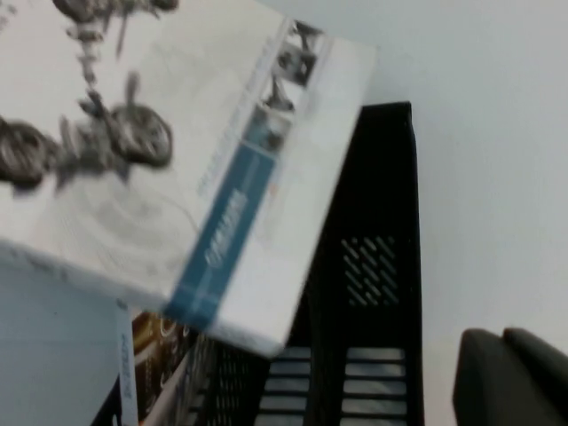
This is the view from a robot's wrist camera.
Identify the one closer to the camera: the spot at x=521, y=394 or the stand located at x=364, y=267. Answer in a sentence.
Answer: Of the spot at x=521, y=394 and the stand located at x=364, y=267, nearest the camera position is the spot at x=521, y=394.
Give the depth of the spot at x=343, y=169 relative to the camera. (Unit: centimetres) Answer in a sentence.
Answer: In camera coordinates, the spot at x=343, y=169 has a depth of 47.5 centimetres.
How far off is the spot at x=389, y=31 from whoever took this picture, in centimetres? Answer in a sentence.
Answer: The range from the camera to the spot at x=389, y=31 is 44.2 centimetres.
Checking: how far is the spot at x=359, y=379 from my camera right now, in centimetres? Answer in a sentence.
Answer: From the lens, the spot at x=359, y=379 is about 52.7 centimetres away.
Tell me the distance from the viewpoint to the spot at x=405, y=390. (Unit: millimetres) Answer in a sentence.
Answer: The range from the camera to the spot at x=405, y=390 is 509 millimetres.
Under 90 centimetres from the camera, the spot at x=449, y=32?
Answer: Yep.
